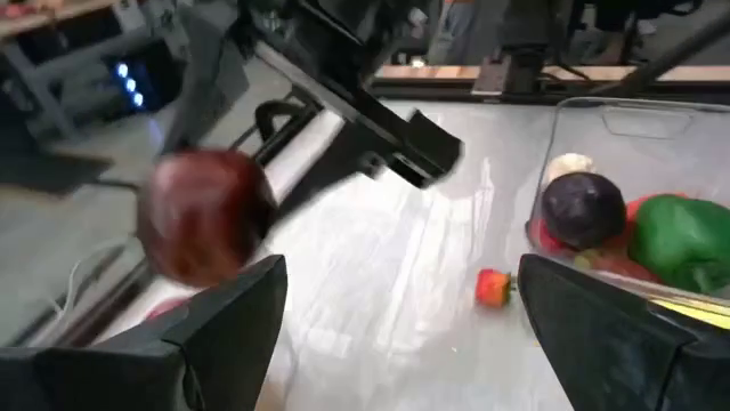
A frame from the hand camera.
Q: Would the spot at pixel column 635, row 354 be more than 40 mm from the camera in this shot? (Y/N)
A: Y
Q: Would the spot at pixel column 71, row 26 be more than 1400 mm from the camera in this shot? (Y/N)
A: Y
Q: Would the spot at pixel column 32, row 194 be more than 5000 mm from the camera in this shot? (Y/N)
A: N
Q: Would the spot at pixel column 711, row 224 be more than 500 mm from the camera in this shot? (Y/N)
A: N
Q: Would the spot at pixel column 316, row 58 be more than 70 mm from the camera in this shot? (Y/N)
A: Y
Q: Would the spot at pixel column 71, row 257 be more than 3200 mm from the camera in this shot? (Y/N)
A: N
